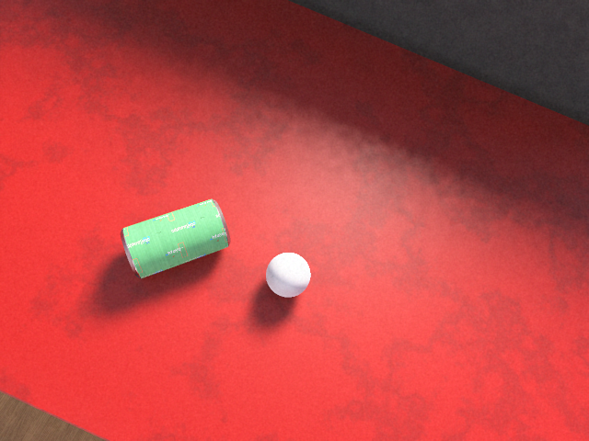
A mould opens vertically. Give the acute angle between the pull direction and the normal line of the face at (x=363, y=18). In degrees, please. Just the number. 90
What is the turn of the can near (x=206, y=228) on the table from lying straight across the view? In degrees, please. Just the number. 24
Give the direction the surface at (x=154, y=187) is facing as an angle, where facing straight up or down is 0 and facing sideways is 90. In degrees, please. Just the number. 0
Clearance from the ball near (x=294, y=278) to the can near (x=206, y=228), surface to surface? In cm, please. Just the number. 5.6
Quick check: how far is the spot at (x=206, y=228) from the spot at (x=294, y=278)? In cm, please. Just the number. 12.3
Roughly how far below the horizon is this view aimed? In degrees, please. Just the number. 66
